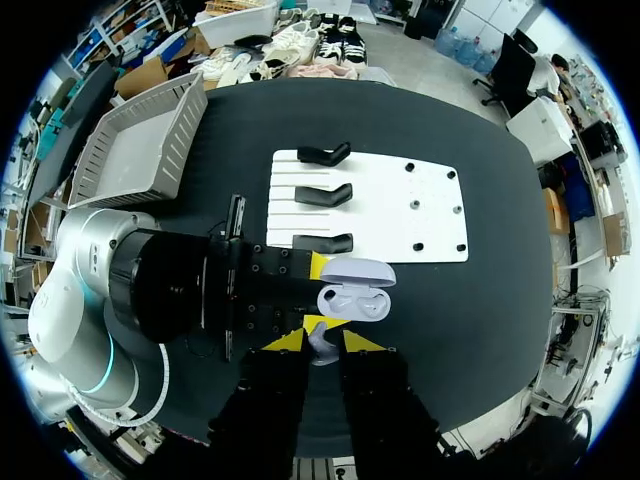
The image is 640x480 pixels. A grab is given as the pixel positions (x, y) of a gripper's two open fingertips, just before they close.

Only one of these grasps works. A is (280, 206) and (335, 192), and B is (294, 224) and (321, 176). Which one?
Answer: B

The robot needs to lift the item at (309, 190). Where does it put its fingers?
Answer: [[322, 185], [322, 215]]

